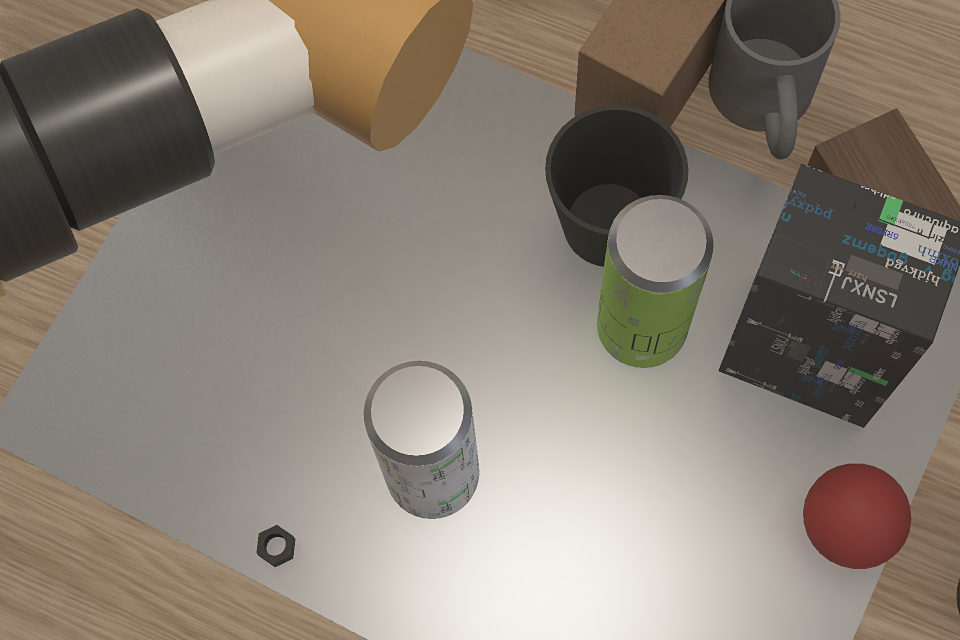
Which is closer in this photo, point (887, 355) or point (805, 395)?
point (887, 355)

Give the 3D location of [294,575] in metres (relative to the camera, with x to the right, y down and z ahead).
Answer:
(-0.103, 0.142, 0.845)

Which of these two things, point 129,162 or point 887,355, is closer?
point 129,162

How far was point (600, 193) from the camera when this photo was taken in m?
0.912

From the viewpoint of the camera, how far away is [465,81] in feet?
3.095

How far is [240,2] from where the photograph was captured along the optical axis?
58.0 cm

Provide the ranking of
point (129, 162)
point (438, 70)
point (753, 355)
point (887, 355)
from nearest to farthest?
1. point (129, 162)
2. point (438, 70)
3. point (887, 355)
4. point (753, 355)

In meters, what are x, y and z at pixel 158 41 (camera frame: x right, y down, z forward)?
(-0.119, -0.103, 0.560)

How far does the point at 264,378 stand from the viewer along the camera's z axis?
0.884 meters

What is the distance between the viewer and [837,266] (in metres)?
0.731

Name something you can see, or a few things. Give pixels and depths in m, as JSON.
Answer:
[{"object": "cup", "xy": [610, 171], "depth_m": 0.902}, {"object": "ball", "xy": [857, 516], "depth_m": 0.791}]

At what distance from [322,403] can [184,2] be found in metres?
0.284

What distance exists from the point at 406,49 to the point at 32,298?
0.420m

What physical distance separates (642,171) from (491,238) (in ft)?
0.322

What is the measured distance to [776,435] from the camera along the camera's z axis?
86.4 cm

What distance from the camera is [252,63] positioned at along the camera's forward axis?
1.879 ft

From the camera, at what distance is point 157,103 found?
0.557m

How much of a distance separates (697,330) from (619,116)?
134 mm
